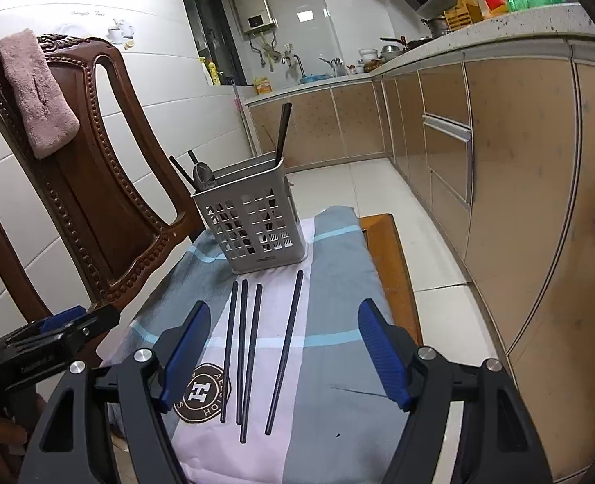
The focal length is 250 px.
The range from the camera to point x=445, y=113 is 67.0 cm.
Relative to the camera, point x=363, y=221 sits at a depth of 46.3 cm.
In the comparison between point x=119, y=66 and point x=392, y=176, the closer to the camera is point x=119, y=66.
